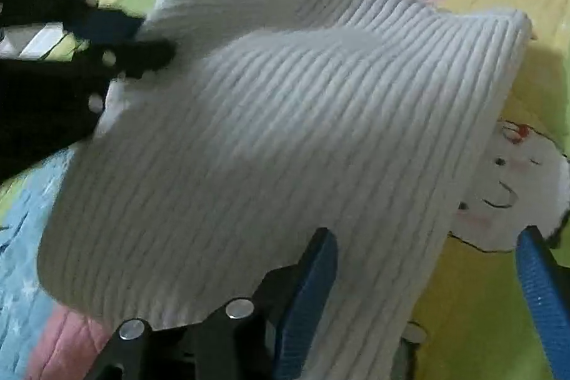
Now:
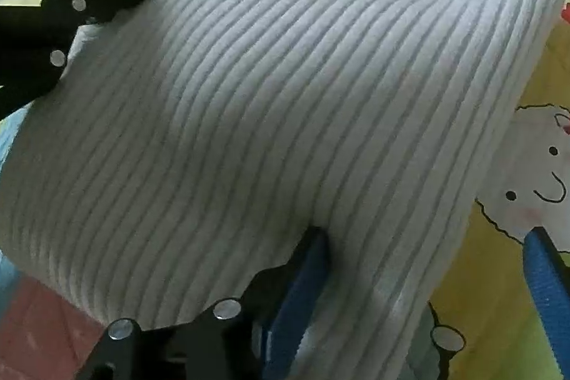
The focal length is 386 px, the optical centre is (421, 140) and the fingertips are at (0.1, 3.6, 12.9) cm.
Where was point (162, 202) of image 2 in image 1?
[188, 233]
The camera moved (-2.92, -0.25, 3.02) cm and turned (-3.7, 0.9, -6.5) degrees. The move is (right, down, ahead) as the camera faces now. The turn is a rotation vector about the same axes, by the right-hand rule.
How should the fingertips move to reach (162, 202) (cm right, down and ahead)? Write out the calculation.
Same point in image 1: (188, 233)
Lens distortion: too large to triangulate
Depth ≈ 11.1 cm
Right of the camera ≈ -9.0 cm
Down from the camera ≈ 2.2 cm
From the fingertips = (right, down, depth) - fingertips = (-9.0, 2.2, 11.1) - (0.1, 3.6, 12.9) = (-9.1, -1.4, -1.8) cm
Between the fingers? no
